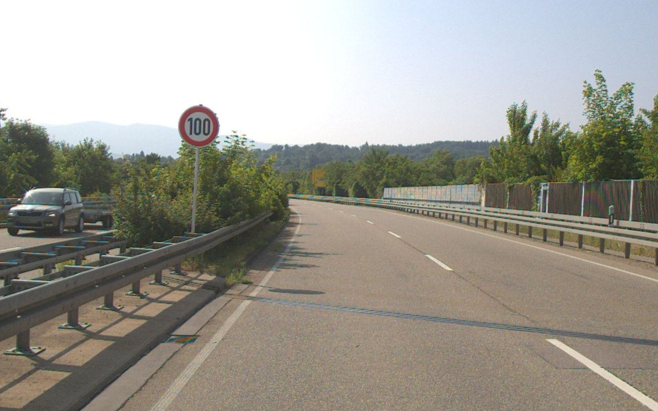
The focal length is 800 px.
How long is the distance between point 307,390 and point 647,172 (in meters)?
22.5

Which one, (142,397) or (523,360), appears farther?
(523,360)

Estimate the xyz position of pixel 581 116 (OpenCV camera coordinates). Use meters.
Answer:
(9.87, -3.33, 31.01)

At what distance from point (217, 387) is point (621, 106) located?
27.6 m

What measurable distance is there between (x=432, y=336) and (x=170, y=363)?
2.97m

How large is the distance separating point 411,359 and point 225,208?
11.5 metres

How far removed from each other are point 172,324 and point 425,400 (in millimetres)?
4036

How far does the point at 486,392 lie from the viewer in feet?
21.0

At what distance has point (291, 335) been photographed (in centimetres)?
905

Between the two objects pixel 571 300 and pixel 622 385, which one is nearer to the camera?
pixel 622 385

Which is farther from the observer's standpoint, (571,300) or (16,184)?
(16,184)

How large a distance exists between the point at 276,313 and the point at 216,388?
421cm

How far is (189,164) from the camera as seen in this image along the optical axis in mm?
19551

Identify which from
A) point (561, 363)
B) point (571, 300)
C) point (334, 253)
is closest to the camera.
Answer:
point (561, 363)

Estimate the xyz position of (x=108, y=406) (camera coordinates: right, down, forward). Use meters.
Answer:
(-1.60, 1.39, 5.98)

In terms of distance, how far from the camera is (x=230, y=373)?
279 inches

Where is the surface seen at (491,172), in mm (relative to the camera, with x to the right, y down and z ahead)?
(10253, -1976, 50221)

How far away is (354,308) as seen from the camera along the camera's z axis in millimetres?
11263

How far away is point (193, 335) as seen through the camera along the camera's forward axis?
896 cm

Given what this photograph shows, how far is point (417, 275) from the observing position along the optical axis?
15869 mm

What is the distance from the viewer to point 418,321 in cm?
1033

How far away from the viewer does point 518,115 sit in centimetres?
5349

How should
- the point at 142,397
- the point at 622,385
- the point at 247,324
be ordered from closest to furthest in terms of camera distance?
1. the point at 142,397
2. the point at 622,385
3. the point at 247,324
